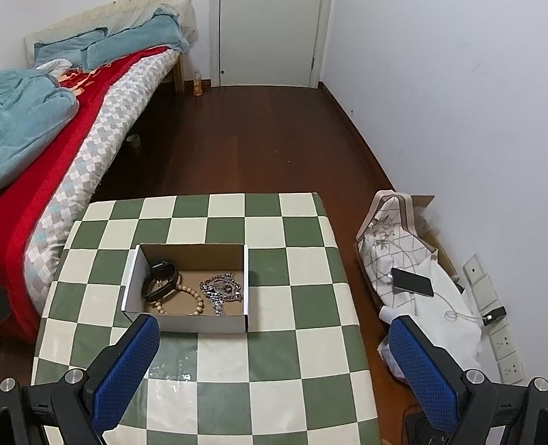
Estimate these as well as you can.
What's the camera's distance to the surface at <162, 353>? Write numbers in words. three hundred sixty millimetres
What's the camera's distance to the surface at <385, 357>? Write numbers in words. seven hundred fifty-seven millimetres
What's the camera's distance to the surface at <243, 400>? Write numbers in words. three hundred twenty-seven millimetres
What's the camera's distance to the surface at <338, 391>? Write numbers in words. three hundred forty-three millimetres
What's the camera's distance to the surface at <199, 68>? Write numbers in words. two thousand sixteen millimetres
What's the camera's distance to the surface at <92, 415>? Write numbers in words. fifty-one millimetres
